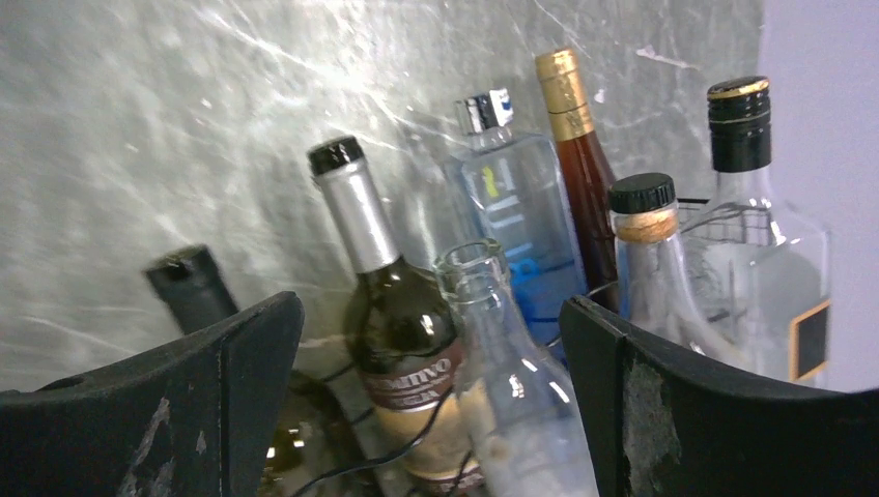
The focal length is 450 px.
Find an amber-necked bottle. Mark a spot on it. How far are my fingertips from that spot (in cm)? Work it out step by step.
Where the fingertips would meet: at (430, 302), depth ≈ 14.9 cm
Amber-necked bottle: at (587, 173), depth ≈ 33.2 cm
Ahead = object depth - fingertip depth = 33.2 - 14.9 = 18.3 cm
Right of the fingertips ≈ 10.9 cm
Down from the fingertips ≈ -7.3 cm
Straight-line distance = √(ahead² + right² + down²) = √(18.3² + 10.9² + (-7.3)²) = 22.5 cm
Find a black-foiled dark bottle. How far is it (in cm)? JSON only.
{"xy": [312, 447], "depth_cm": 23.1}
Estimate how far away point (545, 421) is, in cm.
18.9
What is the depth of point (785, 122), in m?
0.515
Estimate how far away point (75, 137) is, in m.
0.222
